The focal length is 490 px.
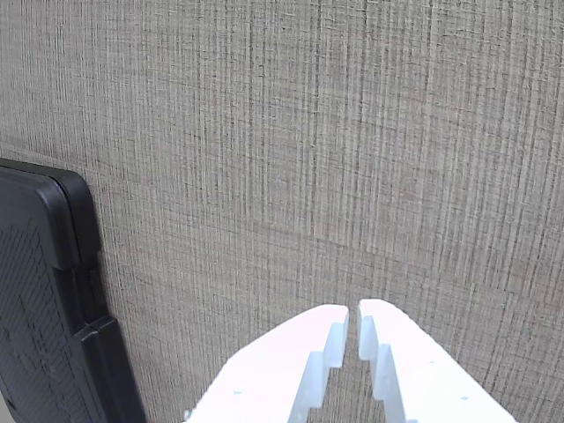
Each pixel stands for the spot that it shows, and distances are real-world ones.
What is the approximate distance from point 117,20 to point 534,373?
0.156 metres

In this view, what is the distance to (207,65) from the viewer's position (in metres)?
0.119

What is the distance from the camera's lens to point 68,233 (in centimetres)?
14.1

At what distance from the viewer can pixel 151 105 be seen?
0.131m

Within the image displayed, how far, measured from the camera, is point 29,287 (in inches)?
6.05

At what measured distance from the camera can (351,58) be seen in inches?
4.01

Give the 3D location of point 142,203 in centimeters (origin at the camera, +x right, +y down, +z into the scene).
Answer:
(-5.5, -0.2, 14.5)

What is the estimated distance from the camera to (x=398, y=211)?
11.0 centimetres

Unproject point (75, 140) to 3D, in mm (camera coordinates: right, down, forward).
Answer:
(-86, -24, 151)

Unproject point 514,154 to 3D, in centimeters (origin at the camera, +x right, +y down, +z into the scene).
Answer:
(4.2, -1.1, 9.4)

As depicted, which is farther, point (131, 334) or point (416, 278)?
point (131, 334)

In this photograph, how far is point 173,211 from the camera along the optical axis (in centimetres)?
14.1

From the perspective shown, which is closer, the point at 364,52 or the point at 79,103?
the point at 364,52

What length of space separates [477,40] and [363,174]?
4.1cm

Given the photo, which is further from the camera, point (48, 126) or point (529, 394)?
point (48, 126)

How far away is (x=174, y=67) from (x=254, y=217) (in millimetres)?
47

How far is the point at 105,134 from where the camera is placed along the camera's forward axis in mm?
143

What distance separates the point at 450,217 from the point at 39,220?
12.7 cm

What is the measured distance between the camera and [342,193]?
115mm

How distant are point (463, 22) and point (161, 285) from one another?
12.3 cm
